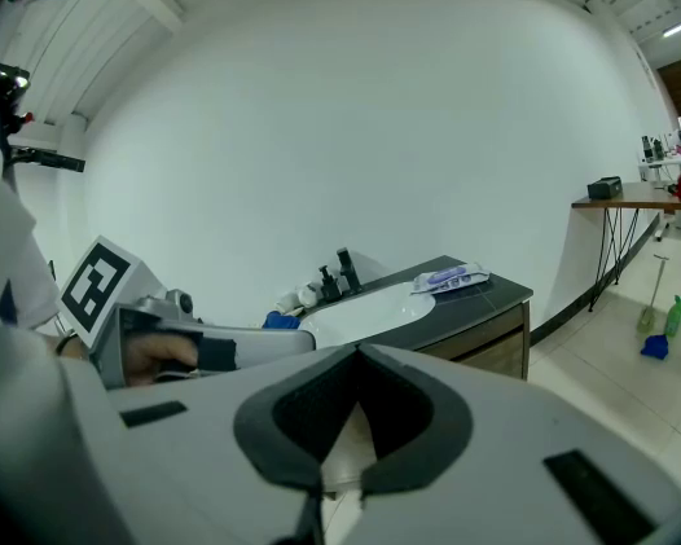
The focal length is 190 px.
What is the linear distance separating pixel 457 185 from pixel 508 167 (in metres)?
0.31

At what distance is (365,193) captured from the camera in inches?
28.96

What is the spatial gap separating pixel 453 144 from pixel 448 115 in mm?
141

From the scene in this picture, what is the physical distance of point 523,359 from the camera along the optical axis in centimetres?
34.7

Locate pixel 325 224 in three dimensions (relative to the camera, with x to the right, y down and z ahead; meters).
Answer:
(-0.062, -0.193, 0.775)

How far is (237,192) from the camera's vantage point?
0.76 meters

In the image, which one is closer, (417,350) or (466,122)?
(417,350)

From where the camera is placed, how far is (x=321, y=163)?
714 mm

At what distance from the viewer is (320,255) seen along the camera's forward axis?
2.650 ft

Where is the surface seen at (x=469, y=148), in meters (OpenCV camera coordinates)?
(0.563, -0.540, 0.650)

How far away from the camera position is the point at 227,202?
0.77 metres

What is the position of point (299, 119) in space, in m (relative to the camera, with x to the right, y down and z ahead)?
(-0.182, -0.627, 0.667)

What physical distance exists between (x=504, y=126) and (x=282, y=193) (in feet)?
3.60

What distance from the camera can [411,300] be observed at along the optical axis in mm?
519

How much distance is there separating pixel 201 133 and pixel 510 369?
4.725 feet

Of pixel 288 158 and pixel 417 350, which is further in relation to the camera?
pixel 288 158

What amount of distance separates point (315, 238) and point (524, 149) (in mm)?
1124

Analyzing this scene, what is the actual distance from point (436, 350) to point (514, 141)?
41.17 inches

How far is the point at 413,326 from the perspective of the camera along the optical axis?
414mm

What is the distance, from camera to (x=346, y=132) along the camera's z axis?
676 mm

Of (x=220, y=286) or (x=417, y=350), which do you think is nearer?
(x=417, y=350)
